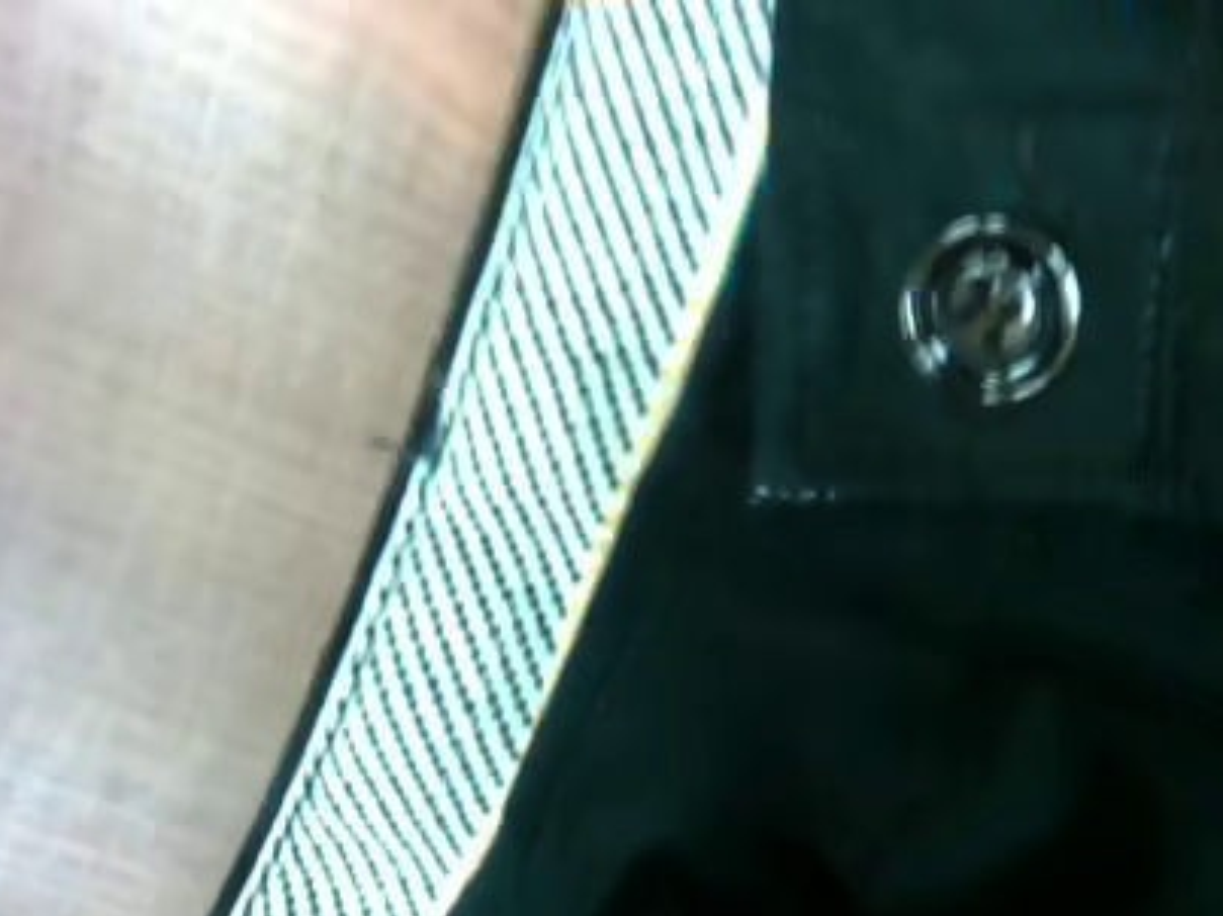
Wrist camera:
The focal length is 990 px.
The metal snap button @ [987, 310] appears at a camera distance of 9.0 cm.
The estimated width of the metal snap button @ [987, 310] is 1.6 cm.
